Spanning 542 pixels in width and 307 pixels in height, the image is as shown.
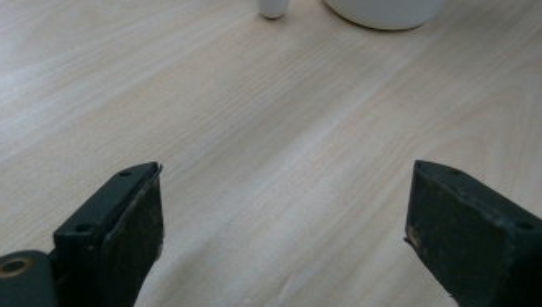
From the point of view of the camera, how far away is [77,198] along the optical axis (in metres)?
0.131

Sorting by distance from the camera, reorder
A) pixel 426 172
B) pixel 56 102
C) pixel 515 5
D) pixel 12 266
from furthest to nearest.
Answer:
pixel 515 5 > pixel 56 102 > pixel 426 172 > pixel 12 266

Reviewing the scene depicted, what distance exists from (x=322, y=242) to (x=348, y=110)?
66mm

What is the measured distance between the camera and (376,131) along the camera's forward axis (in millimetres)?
159

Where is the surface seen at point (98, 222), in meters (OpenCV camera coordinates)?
(-0.033, 0.013, 0.066)

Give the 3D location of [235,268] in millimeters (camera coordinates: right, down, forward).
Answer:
(-12, 39, 120)

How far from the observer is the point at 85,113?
0.506 feet

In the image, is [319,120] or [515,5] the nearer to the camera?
[319,120]

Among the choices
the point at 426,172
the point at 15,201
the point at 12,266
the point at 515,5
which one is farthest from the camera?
the point at 515,5

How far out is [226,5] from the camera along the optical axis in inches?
8.09

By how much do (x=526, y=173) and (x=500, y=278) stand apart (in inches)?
4.28

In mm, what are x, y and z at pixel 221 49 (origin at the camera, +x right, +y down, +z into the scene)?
(-26, -54, 183)

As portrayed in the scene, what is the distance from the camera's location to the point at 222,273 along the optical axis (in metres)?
0.119

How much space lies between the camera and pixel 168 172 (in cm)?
14.0

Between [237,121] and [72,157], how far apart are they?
70 mm

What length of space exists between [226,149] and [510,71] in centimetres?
15.4

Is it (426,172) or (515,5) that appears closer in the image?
(426,172)

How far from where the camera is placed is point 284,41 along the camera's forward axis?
0.624ft

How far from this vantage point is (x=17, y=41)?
17.8 centimetres

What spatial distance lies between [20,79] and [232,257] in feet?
0.440

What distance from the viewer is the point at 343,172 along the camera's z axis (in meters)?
0.145

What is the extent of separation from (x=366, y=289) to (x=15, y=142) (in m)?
0.149

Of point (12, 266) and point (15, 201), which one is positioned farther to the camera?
point (15, 201)
